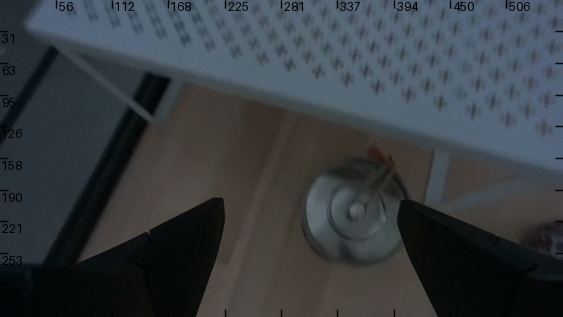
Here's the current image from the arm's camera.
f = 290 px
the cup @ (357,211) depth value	20.1 cm
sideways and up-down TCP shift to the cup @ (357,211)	4.1 cm to the right; 4.7 cm down
